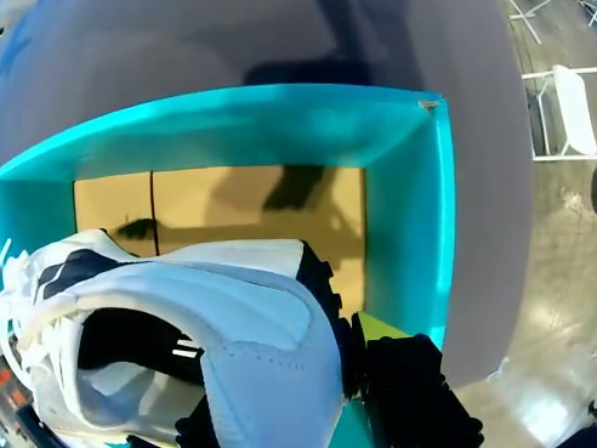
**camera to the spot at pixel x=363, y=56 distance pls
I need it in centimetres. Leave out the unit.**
21.3

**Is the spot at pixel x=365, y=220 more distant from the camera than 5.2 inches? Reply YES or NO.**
YES

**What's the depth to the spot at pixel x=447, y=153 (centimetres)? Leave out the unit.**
9.1

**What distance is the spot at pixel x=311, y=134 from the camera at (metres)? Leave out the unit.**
0.136

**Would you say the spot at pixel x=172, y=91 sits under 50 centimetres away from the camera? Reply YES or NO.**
YES

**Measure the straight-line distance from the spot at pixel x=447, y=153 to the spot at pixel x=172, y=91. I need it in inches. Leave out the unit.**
10.3

